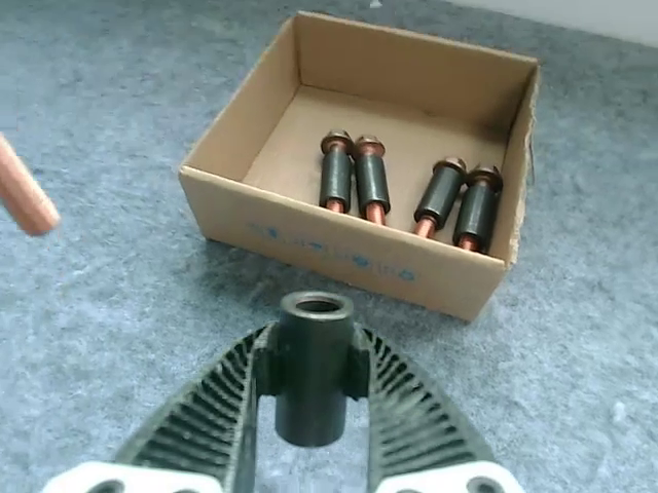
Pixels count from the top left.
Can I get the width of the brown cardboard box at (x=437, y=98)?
~15.7 cm
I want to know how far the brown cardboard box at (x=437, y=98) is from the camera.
~30.6 cm
